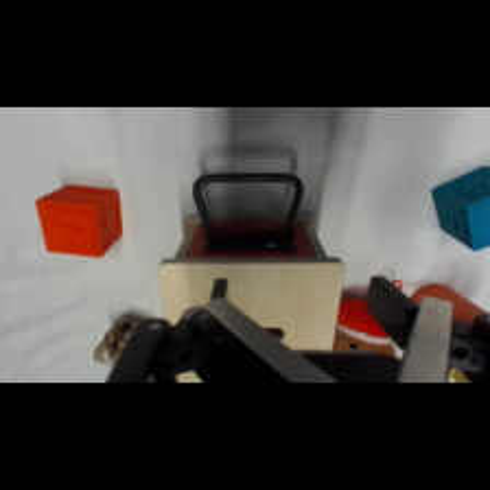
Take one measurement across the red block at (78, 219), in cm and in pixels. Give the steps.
Actual span ~ 7.3 cm
Edges: (78, 187), (78, 254)
Span in pixels = 254 - 187 = 67 px
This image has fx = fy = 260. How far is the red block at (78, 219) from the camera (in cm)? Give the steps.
Distance = focal length * actual span / span in pixels = 260 * 7.3 / 67 = 28.3 cm
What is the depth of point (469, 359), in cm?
10.3
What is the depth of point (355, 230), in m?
0.322
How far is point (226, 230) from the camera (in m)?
0.275
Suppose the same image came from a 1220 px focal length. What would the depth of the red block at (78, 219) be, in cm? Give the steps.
Distance = focal length * actual span / span in pixels = 1220 * 7.3 / 67 = 132.9 cm
